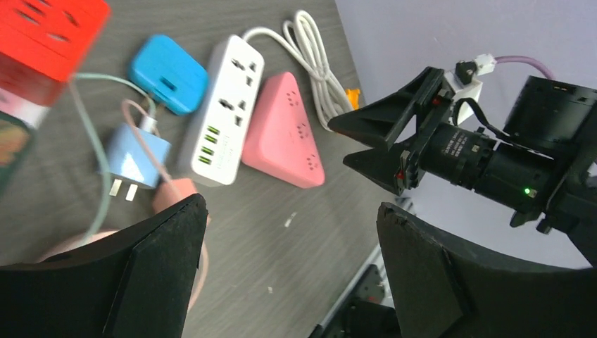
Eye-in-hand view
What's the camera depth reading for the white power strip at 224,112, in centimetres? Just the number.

30.6

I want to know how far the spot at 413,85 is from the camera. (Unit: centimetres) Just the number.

31.0

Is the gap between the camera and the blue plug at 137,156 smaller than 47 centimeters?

Yes.

